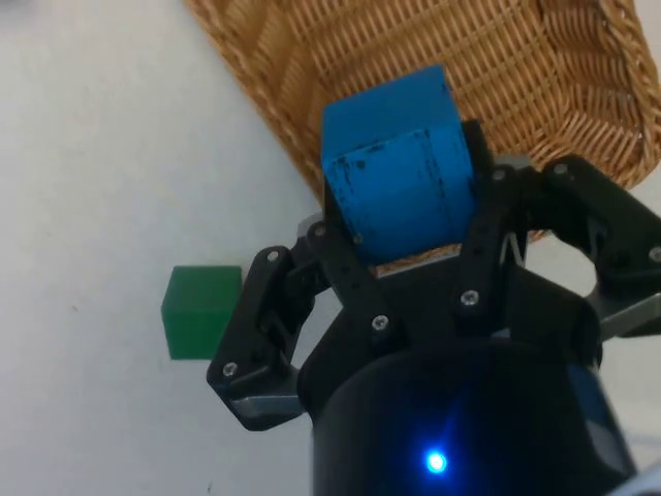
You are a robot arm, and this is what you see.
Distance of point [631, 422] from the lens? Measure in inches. 23.0 in
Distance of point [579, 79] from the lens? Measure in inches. 14.7 in
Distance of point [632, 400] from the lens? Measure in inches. 22.3 in
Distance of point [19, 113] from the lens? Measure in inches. 15.6 in
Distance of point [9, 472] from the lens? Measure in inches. 23.8 in
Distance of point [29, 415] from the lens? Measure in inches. 22.0 in
